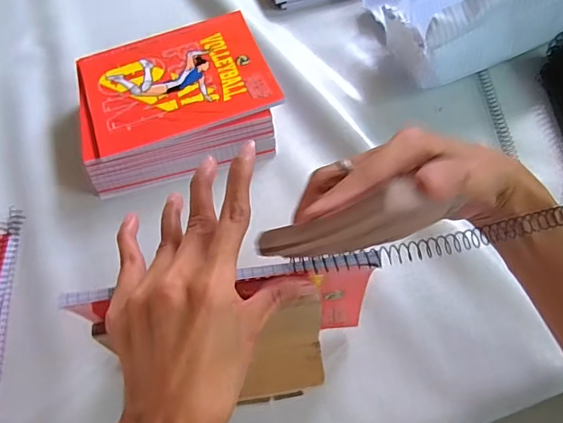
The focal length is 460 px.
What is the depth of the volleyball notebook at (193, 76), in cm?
51.3
